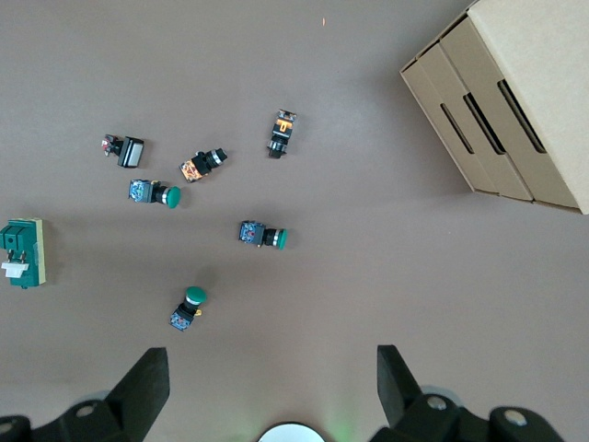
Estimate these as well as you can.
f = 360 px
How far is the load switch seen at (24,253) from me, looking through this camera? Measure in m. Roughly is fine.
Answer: 0.61 m.
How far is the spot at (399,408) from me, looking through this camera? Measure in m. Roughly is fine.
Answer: 0.12 m.
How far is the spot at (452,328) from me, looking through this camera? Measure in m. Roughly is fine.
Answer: 0.66 m.
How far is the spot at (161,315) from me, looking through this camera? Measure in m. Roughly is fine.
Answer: 0.67 m.
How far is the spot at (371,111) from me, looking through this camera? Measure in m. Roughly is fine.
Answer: 0.59 m.
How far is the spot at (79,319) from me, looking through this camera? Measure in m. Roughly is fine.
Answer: 0.68 m.
